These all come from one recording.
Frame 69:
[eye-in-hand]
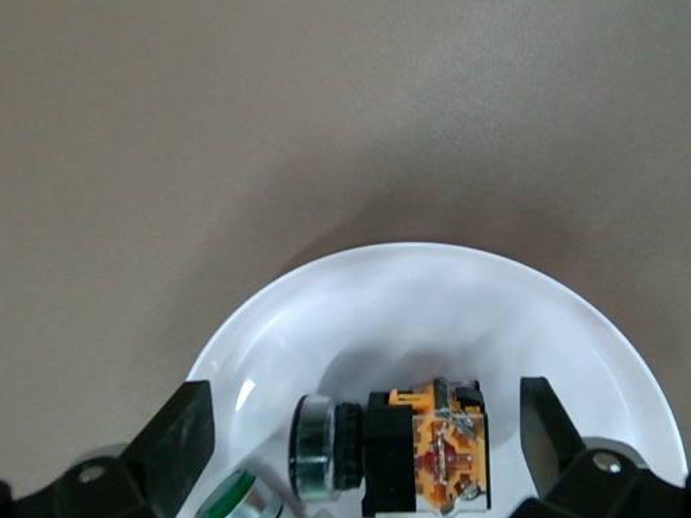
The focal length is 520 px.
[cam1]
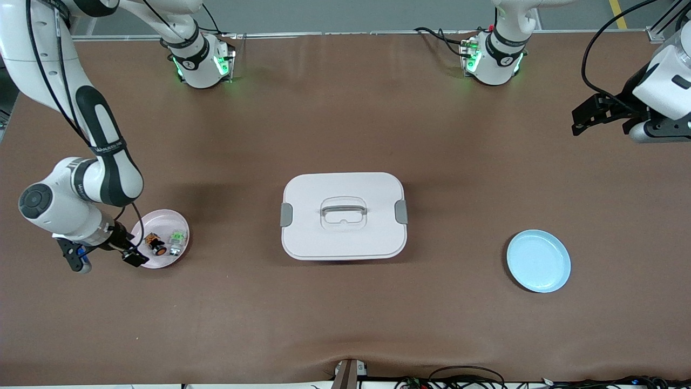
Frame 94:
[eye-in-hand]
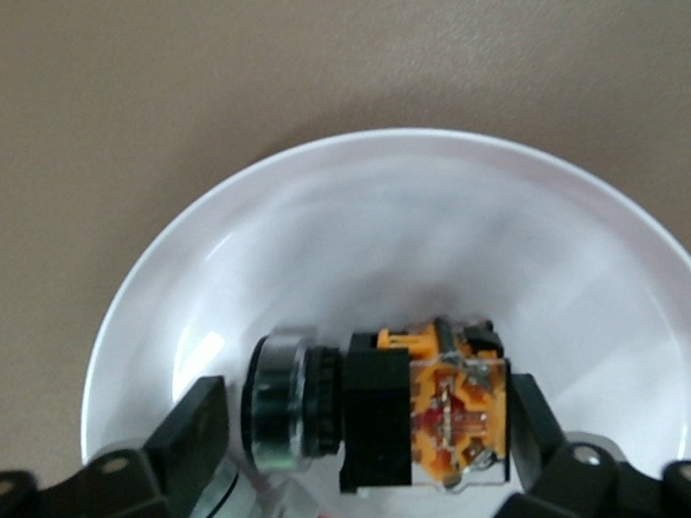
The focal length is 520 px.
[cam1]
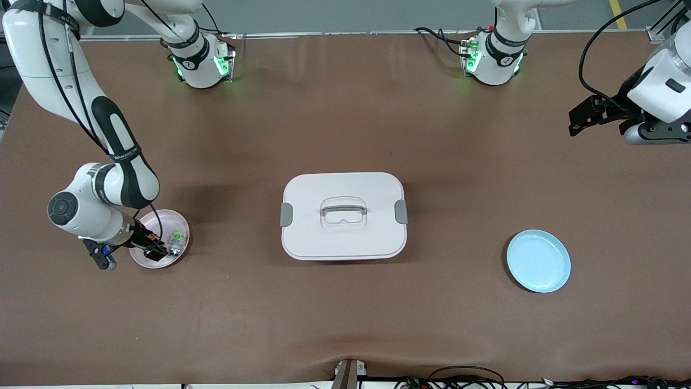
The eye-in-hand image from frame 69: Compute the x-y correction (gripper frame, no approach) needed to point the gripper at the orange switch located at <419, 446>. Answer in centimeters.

right: 1.7 centimeters; down: 2.6 centimeters

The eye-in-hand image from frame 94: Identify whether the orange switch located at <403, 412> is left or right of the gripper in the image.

right

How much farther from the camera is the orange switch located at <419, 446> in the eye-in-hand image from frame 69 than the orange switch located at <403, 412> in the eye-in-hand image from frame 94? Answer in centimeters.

4.6 centimeters

